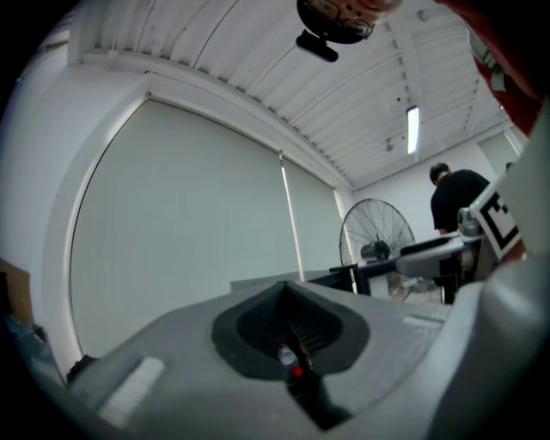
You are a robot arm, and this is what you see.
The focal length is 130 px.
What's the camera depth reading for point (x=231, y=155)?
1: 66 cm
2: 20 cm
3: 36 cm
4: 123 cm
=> 4
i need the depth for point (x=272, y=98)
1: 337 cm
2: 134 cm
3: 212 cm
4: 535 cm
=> 2
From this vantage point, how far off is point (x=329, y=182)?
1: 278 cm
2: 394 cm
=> 1
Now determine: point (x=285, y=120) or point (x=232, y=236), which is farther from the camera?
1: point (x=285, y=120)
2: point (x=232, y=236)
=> 1
